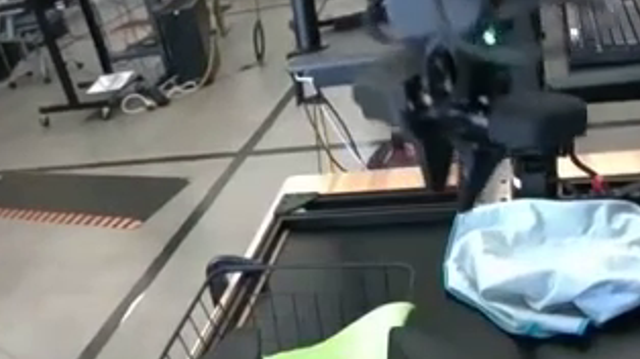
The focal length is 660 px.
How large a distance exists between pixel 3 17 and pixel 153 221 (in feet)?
12.420

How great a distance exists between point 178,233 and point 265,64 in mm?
2425

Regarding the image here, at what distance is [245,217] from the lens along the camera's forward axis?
9.678 ft

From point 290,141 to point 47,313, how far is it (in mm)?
1620

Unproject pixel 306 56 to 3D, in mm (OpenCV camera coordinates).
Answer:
(-31, -243, 1344)

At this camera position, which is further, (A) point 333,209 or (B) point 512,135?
(A) point 333,209

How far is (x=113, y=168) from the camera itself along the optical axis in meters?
3.817

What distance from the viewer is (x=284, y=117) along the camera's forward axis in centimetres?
402.5

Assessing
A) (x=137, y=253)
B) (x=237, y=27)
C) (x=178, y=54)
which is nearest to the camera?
(x=137, y=253)

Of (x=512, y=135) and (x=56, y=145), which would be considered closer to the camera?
(x=512, y=135)

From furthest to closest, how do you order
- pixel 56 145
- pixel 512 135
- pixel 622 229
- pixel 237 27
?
pixel 237 27, pixel 56 145, pixel 622 229, pixel 512 135

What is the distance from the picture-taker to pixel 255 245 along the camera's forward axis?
0.955 m

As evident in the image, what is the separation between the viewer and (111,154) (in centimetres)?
403.4

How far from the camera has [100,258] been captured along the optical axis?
287.5 cm

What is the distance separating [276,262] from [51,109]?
4571 mm

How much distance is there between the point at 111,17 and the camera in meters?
6.048

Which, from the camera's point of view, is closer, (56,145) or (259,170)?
(259,170)

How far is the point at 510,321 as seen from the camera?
71.4cm

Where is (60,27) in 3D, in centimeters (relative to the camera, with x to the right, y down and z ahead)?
(-217.5, -126.1, 545.2)

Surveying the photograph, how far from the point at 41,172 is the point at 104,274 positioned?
158.6 centimetres

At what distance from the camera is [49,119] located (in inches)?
195.10

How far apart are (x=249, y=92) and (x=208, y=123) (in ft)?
1.664

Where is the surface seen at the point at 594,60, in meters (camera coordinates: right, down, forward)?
(0.460, -0.199, 1.176)
